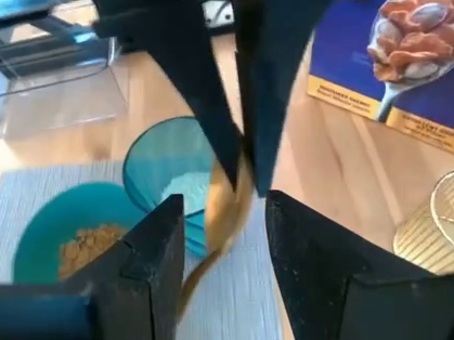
L/R offset to the placemat at (233, 314) ... 3.7 cm right
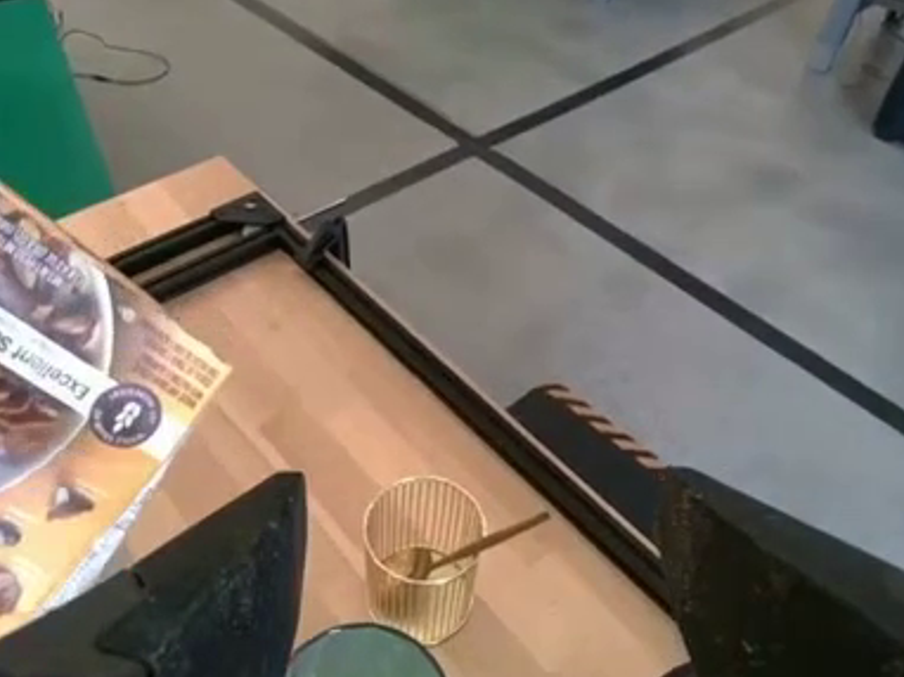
L/R offset to the translucent teal cup at (363, 666) ... 3.4 cm left
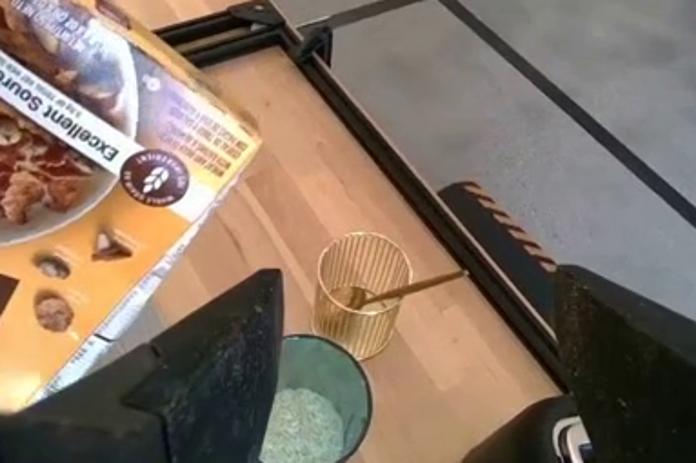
L/R offset to the translucent teal cup at (320, 373) ... 3.8 cm left
